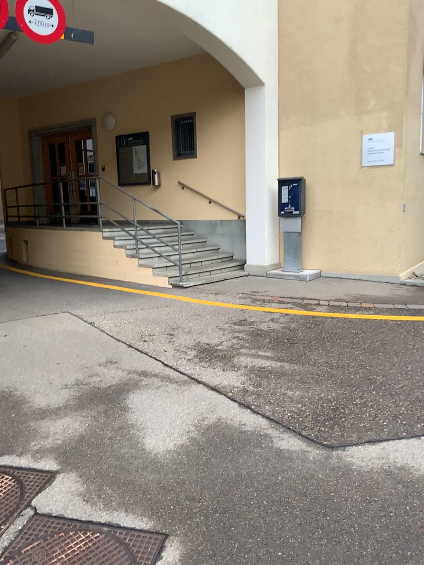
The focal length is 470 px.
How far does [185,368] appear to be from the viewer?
4.10m

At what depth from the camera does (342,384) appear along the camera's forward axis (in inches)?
148

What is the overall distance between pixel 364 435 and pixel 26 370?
2.77 meters

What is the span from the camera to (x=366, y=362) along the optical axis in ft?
13.8

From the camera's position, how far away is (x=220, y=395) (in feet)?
11.8

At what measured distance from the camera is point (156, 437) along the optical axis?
118 inches

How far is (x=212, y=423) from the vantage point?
3.16 metres

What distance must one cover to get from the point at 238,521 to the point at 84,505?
779 millimetres

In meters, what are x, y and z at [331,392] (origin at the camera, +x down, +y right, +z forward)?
(0.89, 0.92, 3.60)

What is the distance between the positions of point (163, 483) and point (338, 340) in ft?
9.13

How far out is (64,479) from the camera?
101 inches

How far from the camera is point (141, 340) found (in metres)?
4.82

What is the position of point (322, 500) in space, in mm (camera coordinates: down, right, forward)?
(1142, 566, 2381)

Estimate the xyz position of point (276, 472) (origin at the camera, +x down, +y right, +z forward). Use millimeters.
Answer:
(1094, 362, 2615)

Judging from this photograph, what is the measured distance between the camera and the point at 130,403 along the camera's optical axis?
3443mm

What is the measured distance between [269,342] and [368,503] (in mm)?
2448

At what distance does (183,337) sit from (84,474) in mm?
2376
